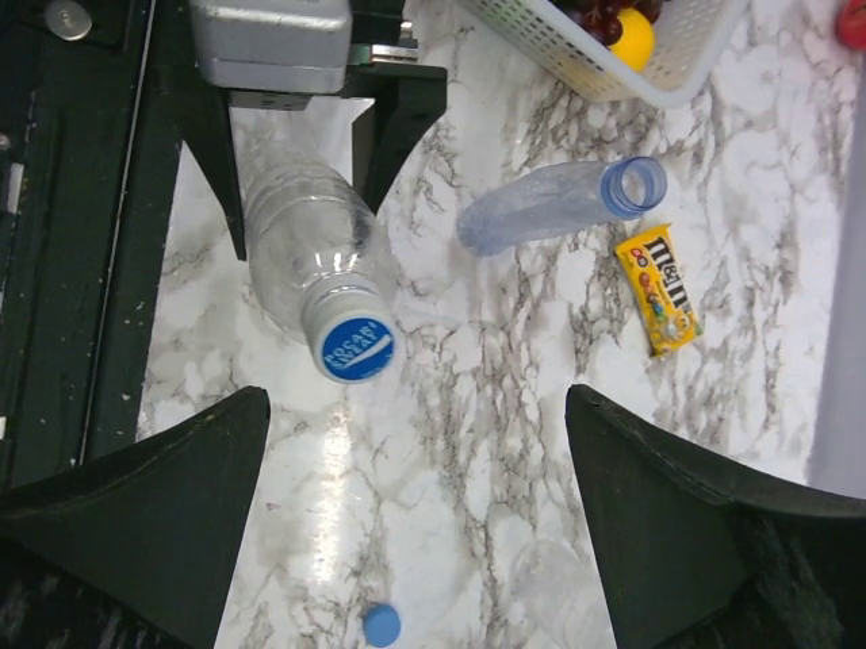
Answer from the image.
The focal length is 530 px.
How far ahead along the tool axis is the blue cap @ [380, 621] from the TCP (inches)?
0.7 in
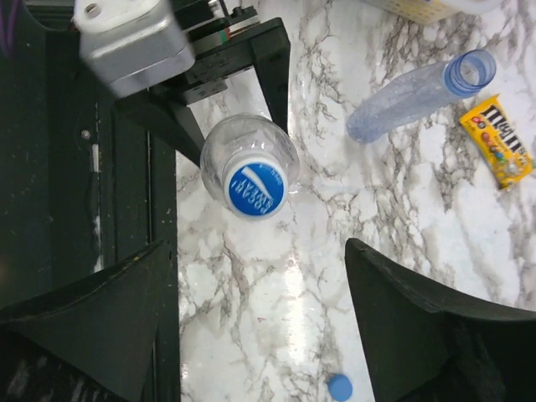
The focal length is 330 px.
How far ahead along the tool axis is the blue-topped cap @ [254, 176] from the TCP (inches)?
0.8 in
